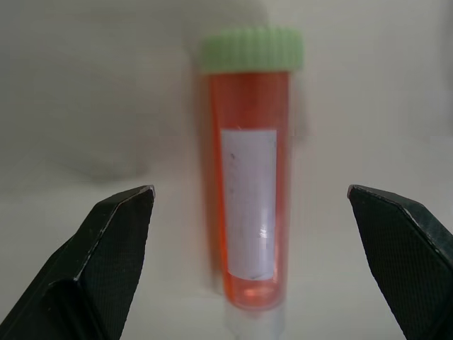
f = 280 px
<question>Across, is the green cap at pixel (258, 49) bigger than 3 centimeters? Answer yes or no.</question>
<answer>No.</answer>
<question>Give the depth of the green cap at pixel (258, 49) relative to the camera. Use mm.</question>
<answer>Approx. 89 millimeters.</answer>
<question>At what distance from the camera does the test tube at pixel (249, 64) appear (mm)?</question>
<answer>Approx. 88 millimeters.</answer>
